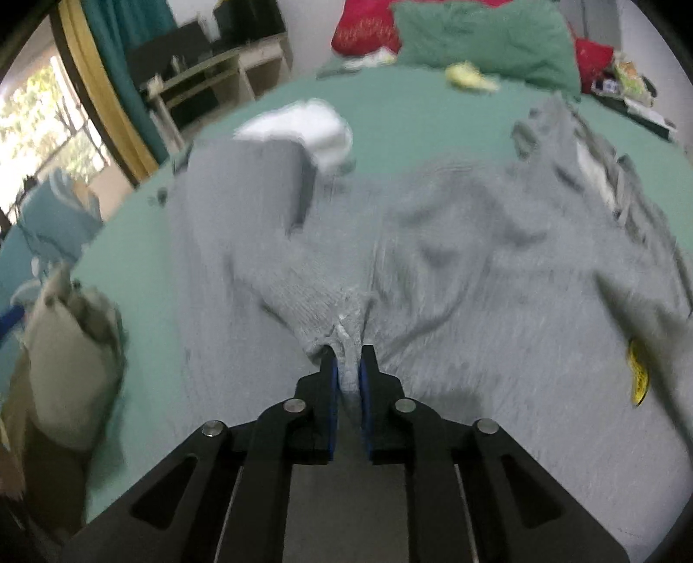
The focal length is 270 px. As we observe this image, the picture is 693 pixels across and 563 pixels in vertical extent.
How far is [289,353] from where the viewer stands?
0.168m

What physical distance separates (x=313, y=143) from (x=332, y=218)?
0.105 m

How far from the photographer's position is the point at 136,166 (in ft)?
3.337

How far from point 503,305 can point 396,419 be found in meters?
0.124

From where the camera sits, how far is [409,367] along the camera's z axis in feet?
0.466

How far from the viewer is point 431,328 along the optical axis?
0.495ft

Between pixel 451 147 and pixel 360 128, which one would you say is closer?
pixel 451 147

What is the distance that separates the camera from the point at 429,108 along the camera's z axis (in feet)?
1.232

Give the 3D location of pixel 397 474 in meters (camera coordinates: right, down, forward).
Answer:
(0.029, 0.098, 0.111)

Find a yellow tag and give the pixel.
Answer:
(636, 373)

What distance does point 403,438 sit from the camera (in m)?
0.066

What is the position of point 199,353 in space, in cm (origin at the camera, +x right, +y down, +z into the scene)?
(-11.2, 5.2, 18.4)

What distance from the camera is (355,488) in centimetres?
11.2

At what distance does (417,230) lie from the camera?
194 mm

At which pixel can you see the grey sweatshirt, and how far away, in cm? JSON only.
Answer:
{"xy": [476, 260], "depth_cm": 17.0}

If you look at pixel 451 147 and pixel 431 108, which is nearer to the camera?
pixel 451 147

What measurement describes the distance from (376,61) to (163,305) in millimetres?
1070
